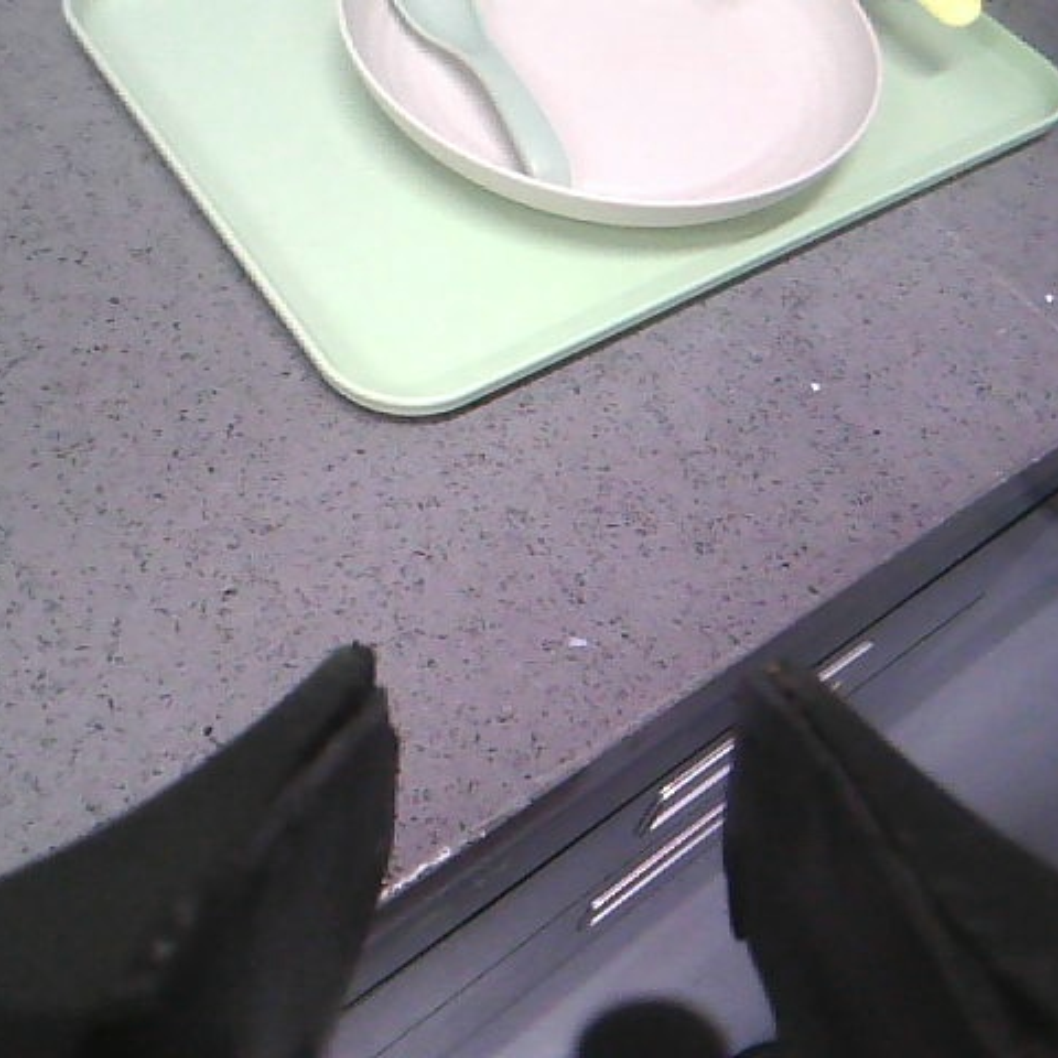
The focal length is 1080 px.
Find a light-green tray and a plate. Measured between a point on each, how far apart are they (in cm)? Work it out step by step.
Light-green tray: at (426, 292), depth ≈ 38.2 cm
Plate: at (697, 111), depth ≈ 45.6 cm
Offset across the image ≈ 13.6 cm
Depth offset = 45.6 - 38.2 = 7.4 cm
Distance = sqrt(offset across the image^2 + depth offset^2) = sqrt(13.6^2 + 7.4^2) = 15.5 cm
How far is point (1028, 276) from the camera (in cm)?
43.5
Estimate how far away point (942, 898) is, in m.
0.075
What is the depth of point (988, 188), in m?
0.463
